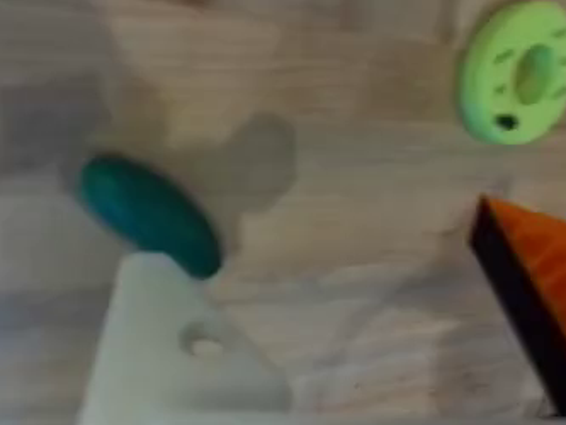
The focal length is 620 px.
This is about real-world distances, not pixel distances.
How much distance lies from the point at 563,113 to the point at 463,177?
0.327 ft

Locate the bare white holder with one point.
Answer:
(172, 379)

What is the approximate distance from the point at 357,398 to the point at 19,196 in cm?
26.7

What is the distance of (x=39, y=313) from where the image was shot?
295 millimetres

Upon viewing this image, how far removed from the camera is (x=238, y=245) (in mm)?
347

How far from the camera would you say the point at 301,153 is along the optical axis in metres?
0.352

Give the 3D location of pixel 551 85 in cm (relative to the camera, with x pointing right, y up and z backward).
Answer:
(17.3, 8.2, -41.7)

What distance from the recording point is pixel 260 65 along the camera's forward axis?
322 mm

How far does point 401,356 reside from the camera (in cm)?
44.2

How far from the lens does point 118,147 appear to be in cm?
29.3

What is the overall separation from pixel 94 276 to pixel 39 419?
0.080 meters

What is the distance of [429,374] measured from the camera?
0.463 metres

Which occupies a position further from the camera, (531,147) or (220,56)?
(531,147)

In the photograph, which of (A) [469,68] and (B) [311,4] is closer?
(B) [311,4]

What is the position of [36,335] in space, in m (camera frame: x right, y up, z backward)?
(-0.122, -0.061, -0.297)

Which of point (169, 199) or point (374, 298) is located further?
point (374, 298)

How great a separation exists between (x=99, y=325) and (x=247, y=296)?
0.087 metres

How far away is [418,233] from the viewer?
419mm
